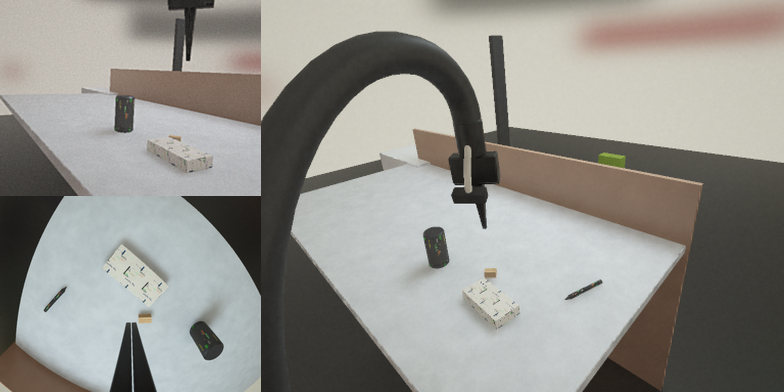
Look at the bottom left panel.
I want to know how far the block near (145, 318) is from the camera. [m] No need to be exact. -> 0.36 m
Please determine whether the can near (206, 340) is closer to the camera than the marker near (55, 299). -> Yep
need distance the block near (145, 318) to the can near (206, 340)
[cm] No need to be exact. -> 18 cm
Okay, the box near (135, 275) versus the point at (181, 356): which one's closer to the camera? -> The box near (135, 275)
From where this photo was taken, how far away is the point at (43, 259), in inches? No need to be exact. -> 13 in
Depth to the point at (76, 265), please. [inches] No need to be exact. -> 13 in
